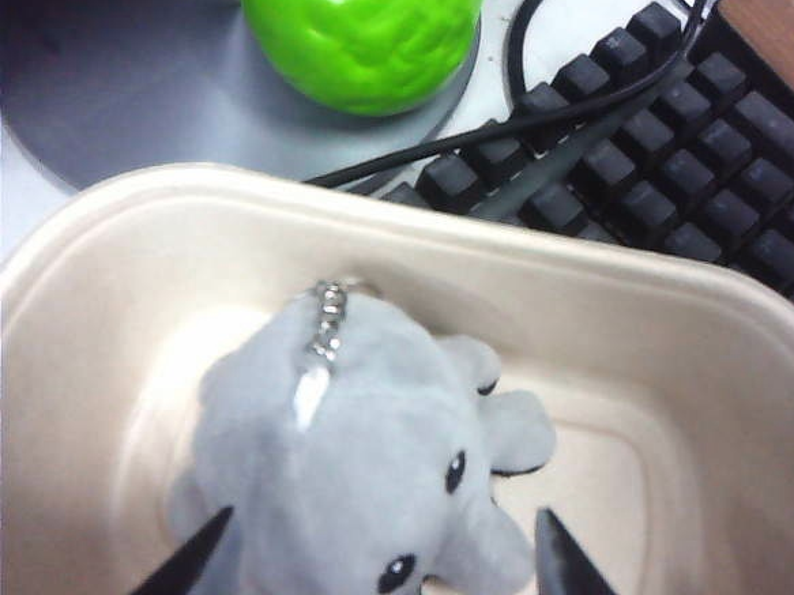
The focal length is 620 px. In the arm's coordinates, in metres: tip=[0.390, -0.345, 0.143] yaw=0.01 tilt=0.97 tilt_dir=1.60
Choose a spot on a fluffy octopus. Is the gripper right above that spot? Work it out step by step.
Fluffy octopus: at (354, 445)
Spot straight below the gripper: (396, 525)
Gap right in the picture ~ -0.007 m
Gap up in the picture ~ 0.012 m
Picture right, in the arm's axes = (cos(yaw), sin(yaw)) = (cos(0.01), sin(0.01)) = (1.000, 0.010)
Picture up, in the arm's axes = (-sin(yaw), cos(yaw)) = (-0.010, 1.000)
Move = gap right * picture right + gap up * picture up = -0.007 * (1.000, 0.010) + 0.012 * (-0.010, 1.000) = (-0.007, 0.012) m
Target = tip + move = (0.390, -0.345) + (-0.007, 0.012) = (0.383, -0.333) m
Length of the move = sqrt((-0.007)**2 + 0.012**2) = 0.014 m
Lined up (within 0.02 m)? 0.014 < 0.02, so yes
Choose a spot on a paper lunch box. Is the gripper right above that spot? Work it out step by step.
Paper lunch box: at (544, 240)
Spot straight below the gripper: (396, 525)
Gap right in the picture ~ 0.030 m
Gap up in the picture ~ 0.060 m
Picture right, in the arm's axes = (cos(yaw), sin(yaw)) = (cos(0.01), sin(0.01)) = (1.000, 0.010)
Picture up, in the arm's axes = (-sin(yaw), cos(yaw)) = (-0.010, 1.000)
Move = gap right * picture right + gap up * picture up = 0.030 * (1.000, 0.010) + 0.060 * (-0.010, 1.000) = (0.029, 0.060) m
Target = tip + move = (0.390, -0.345) + (0.029, 0.060) = (0.419, -0.285) m
Length of the move = sqrt(0.029**2 + 0.060**2) = 0.067 m
Lined up (within 0.02 m)? 0.067 >= 0.02, so no
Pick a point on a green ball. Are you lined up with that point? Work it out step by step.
Green ball: at (361, 17)
Spot straight below the gripper: (396, 525)
Gap right in the picture ~ -0.020 m
Gap up in the picture ~ 0.138 m
Picture right, in the arm's axes = (cos(yaw), sin(yaw)) = (cos(0.01), sin(0.01)) = (1.000, 0.010)
Picture up, in the arm's axes = (-sin(yaw), cos(yaw)) = (-0.010, 1.000)
Move = gap right * picture right + gap up * picture up = -0.020 * (1.000, 0.010) + 0.138 * (-0.010, 1.000) = (-0.021, 0.138) m
Target = tip + move = (0.390, -0.345) + (-0.021, 0.138) = (0.369, -0.207) m
Length of the move = sqrt((-0.021)**2 + 0.138**2) = 0.140 m
Lined up (within 0.02 m)? 0.140 >= 0.02, so no
